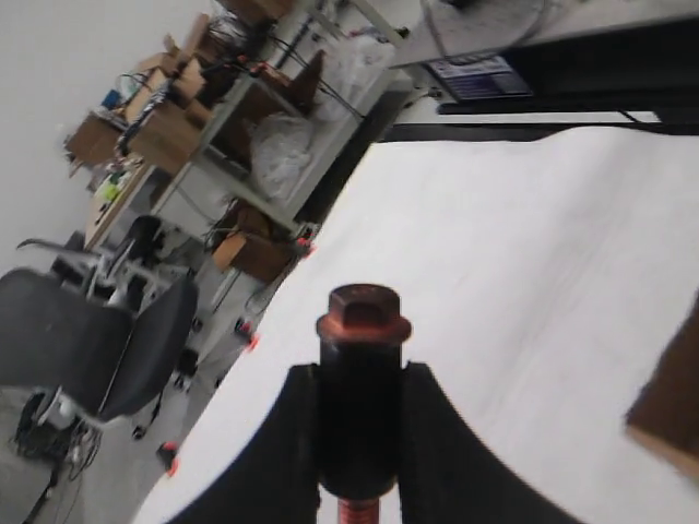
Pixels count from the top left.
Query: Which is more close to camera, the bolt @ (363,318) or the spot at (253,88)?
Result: the bolt @ (363,318)
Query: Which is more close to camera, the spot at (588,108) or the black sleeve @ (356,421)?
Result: the black sleeve @ (356,421)
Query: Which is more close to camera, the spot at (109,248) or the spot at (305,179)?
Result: the spot at (305,179)
